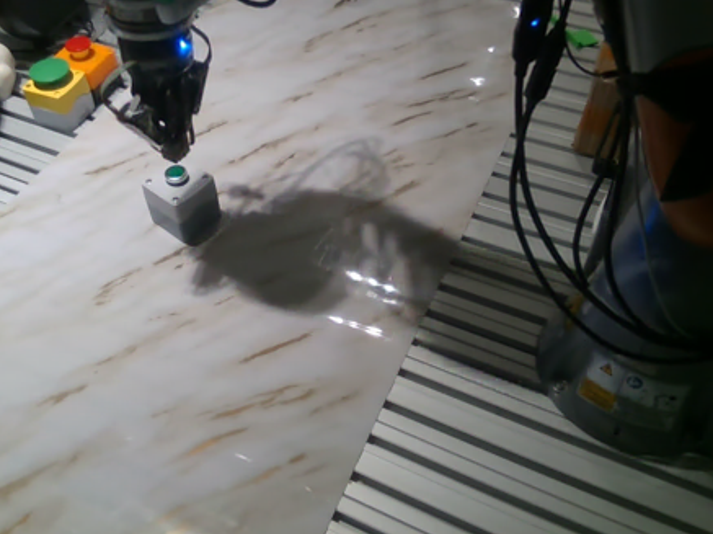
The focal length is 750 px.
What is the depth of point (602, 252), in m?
0.72
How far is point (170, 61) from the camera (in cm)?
76.0
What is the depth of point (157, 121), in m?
0.85
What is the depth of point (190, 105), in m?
0.85
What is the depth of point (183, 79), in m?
0.81
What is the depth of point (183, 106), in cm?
83.6
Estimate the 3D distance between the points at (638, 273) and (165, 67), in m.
0.50
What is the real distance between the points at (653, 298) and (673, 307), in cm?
1.8
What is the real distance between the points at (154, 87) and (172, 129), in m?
0.07
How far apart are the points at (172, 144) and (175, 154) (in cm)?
1.4
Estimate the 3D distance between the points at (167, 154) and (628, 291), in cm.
51.3
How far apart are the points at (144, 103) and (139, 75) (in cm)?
3.2
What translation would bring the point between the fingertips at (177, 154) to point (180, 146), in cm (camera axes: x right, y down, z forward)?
0.5, -0.9, -0.6
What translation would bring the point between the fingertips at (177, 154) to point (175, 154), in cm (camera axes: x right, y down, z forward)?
0.2, 0.2, -1.9
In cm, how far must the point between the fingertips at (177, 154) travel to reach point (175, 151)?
2.3
